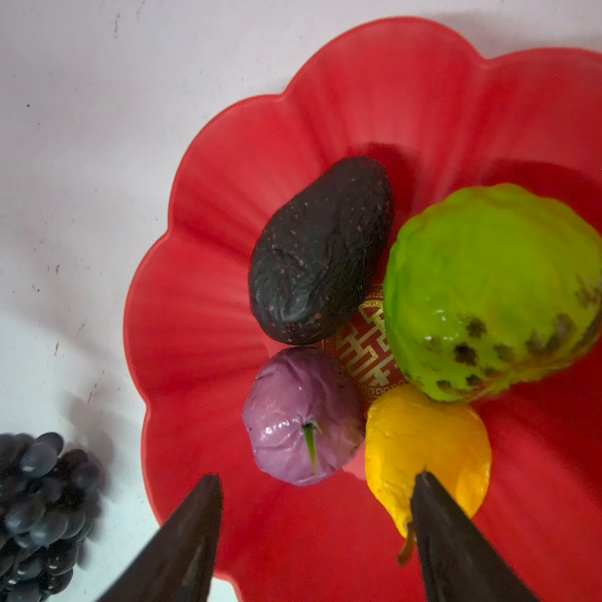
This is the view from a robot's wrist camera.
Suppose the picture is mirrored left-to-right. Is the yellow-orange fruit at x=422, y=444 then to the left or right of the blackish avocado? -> left
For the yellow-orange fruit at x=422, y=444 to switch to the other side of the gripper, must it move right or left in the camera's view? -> left
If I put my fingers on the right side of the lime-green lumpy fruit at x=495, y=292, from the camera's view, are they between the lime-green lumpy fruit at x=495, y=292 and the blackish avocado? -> no
